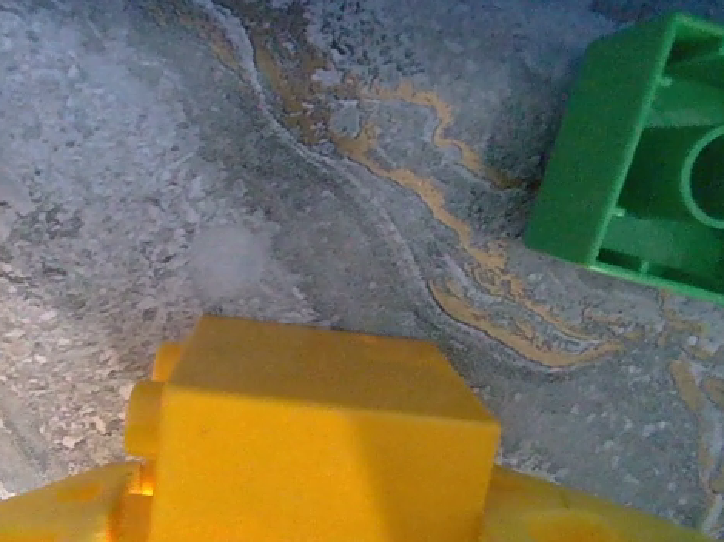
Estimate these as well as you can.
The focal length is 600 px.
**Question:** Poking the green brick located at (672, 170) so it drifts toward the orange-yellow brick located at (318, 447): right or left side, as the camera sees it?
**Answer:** Right.

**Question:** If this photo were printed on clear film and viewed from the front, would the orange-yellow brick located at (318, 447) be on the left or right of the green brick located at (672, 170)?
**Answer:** Left.

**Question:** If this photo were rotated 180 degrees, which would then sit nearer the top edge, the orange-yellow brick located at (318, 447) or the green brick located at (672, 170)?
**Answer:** The orange-yellow brick.

